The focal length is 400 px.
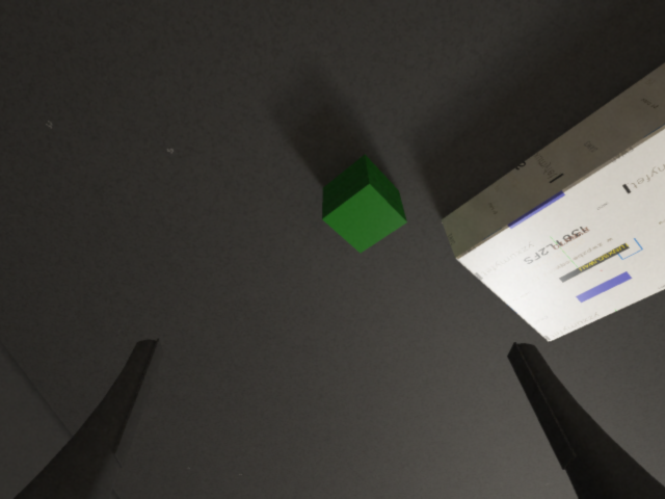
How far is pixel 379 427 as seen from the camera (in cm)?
31.8

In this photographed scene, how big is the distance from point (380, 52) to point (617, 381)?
266mm

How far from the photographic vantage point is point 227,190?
0.178m

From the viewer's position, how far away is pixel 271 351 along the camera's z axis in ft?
0.836

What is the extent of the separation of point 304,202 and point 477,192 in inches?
3.01

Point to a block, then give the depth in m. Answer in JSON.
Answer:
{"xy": [363, 205], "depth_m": 0.156}

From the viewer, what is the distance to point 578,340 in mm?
249

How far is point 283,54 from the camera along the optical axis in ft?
0.468

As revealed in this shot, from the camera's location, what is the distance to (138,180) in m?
0.174

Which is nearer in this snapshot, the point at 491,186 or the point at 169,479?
the point at 491,186

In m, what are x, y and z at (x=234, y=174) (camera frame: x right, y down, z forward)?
(-0.043, -0.033, 0.173)

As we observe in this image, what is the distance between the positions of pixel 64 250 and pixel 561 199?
0.742ft

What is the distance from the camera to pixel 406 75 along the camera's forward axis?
14.8 centimetres

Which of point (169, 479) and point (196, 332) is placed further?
point (169, 479)

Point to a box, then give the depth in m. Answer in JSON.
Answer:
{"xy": [622, 193], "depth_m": 0.149}

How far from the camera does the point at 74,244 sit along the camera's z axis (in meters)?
0.197

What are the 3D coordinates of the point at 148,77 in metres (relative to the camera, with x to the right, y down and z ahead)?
(-0.069, -0.064, 0.146)

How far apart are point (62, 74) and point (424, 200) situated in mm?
153
